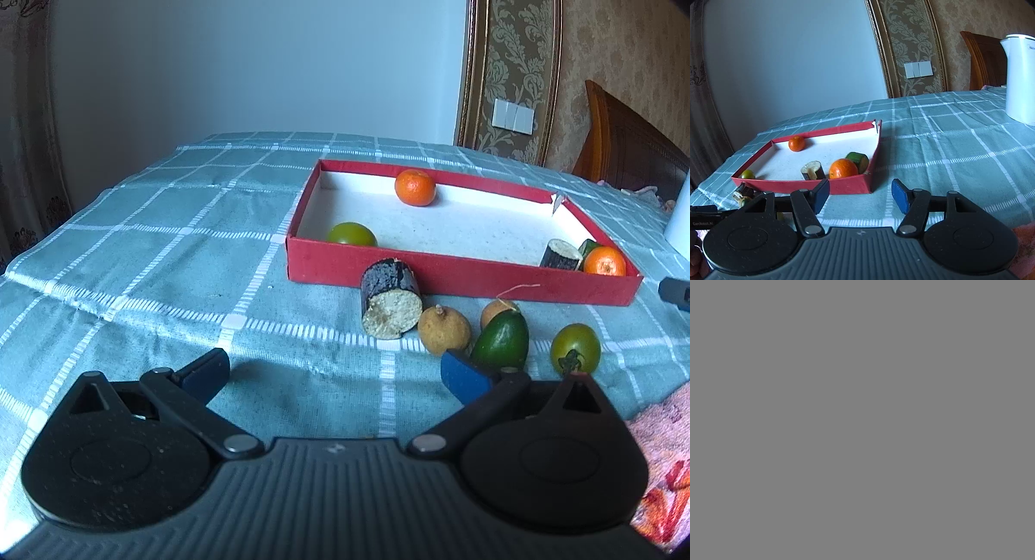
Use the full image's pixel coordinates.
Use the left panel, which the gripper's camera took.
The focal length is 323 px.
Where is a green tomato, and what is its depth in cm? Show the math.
Location: (351, 234)
Endpoints: (330, 230), (374, 236)
Span in the image = √((374 − 330)² + (236 − 230)²) = 44 px
Actual span ≈ 3.0 cm
Distance = focal length × actual span ÷ span in the image = 323 × 3.0 ÷ 44 = 22.0 cm
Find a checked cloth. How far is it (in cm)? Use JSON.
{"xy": [172, 241], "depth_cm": 25.7}
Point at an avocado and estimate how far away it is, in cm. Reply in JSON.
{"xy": [502, 340], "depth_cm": 14.2}
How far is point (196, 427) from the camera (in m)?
0.065
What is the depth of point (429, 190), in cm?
31.6
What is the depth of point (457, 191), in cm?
35.1
